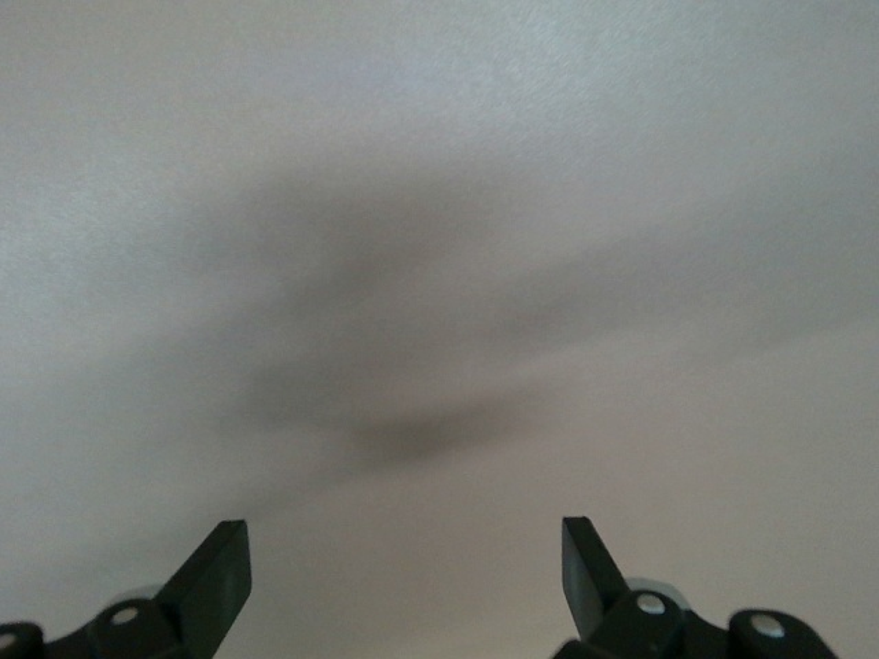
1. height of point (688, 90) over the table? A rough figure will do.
Its height is 0 centimetres.
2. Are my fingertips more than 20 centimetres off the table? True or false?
False.
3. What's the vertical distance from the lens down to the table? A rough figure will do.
It's 22 centimetres up.
